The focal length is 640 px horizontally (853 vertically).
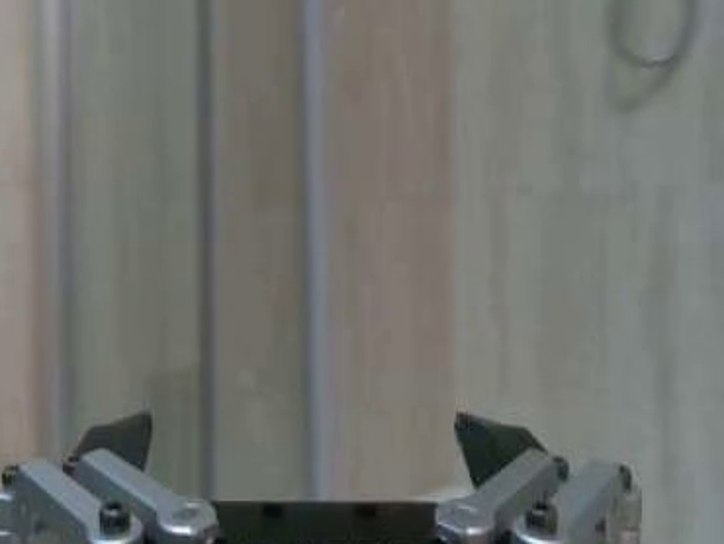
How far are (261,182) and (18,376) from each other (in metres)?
0.42

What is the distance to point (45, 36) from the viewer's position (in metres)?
0.79

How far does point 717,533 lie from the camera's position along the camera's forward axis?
1078 millimetres

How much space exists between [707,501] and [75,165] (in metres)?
1.02

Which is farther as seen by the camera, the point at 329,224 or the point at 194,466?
the point at 329,224

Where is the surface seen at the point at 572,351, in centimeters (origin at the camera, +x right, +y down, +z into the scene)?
(37.7, 10.5, 123.2)

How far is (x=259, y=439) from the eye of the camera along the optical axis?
1009mm

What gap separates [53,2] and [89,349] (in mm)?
351

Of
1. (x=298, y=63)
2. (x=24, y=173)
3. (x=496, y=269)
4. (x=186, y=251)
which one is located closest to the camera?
(x=24, y=173)

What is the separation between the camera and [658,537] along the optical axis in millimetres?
1137

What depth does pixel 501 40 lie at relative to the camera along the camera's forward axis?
1.32 meters

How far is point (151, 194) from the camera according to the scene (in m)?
0.88

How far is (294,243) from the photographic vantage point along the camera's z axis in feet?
3.47

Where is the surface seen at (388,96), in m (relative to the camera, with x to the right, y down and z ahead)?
(0.048, -0.245, 1.196)

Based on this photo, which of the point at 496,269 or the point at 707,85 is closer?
the point at 707,85

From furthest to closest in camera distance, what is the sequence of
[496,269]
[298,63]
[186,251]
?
[496,269] > [298,63] > [186,251]

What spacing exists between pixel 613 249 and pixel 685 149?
166 millimetres

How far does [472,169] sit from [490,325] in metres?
0.24

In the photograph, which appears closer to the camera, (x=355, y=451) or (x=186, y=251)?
(x=186, y=251)

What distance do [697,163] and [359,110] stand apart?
539 millimetres

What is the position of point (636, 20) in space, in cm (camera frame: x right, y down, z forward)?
(46.0, -32.1, 113.4)

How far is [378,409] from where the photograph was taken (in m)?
1.19

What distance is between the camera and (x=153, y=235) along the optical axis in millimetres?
885
